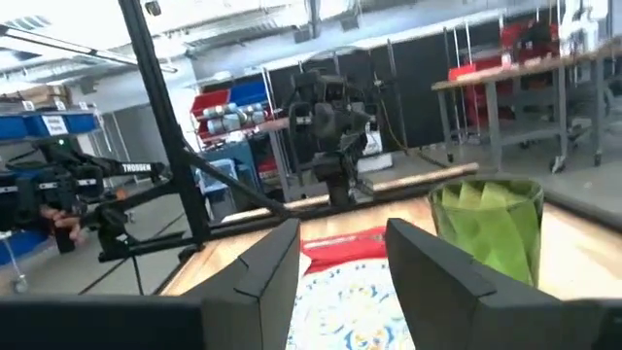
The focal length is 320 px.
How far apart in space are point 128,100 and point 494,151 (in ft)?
16.950

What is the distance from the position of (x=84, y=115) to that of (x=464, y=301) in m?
5.194

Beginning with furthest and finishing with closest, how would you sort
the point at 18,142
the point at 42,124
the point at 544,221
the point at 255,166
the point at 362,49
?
the point at 362,49 > the point at 42,124 > the point at 18,142 > the point at 255,166 > the point at 544,221

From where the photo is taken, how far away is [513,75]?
8.751 ft

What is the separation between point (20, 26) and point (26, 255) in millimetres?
2951

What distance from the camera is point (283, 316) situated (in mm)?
76

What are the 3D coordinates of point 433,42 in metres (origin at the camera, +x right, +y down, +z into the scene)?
(1.784, -1.988, 4.606)

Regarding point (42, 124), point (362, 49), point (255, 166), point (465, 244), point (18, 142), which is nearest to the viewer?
point (465, 244)

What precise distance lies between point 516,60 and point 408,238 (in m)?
4.065

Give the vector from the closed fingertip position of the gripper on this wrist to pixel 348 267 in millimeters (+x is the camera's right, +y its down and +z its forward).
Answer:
(44, 120, 374)

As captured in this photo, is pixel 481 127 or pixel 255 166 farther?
pixel 481 127

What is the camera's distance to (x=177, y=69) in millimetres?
5274

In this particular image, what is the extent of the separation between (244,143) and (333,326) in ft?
7.750

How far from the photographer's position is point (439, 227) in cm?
27.7

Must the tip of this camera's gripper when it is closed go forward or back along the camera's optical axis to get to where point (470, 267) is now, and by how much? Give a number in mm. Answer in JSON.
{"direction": "back", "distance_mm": 40}

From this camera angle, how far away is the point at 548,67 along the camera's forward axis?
103.70 inches

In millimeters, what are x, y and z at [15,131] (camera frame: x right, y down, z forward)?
(-3054, -469, 3202)

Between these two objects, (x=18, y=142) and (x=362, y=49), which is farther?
(x=362, y=49)

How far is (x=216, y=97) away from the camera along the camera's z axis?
3.828 meters

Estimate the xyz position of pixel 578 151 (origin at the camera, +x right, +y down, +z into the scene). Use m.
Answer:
(2.717, -0.269, 3.184)

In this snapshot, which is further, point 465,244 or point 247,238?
point 247,238

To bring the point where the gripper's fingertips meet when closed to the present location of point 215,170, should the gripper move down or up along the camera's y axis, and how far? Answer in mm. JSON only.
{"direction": "up", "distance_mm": 35}

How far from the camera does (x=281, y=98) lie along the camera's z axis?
4.838 meters

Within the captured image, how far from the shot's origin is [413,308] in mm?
84

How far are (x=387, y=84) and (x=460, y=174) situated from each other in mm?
4036

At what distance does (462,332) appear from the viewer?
0.063 m

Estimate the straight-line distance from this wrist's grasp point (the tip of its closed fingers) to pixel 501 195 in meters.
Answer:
0.253
